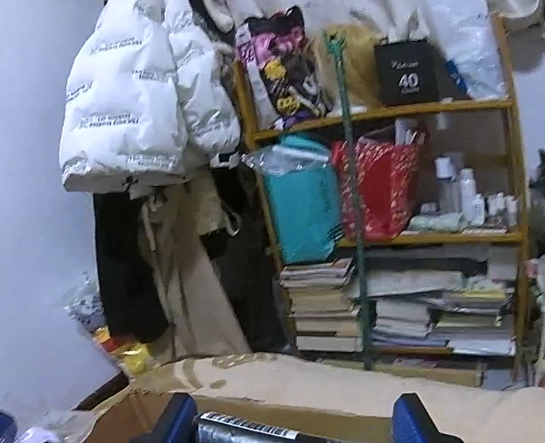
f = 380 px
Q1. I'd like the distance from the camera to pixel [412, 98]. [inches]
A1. 33.6 in.

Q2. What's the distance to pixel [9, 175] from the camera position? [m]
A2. 0.990 m.

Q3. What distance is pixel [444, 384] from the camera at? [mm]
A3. 406 mm.

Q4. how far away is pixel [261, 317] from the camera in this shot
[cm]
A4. 118.5 cm.

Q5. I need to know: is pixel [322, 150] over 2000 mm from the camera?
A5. No.

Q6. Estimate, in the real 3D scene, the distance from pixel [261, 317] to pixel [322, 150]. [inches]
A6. 21.9 in.

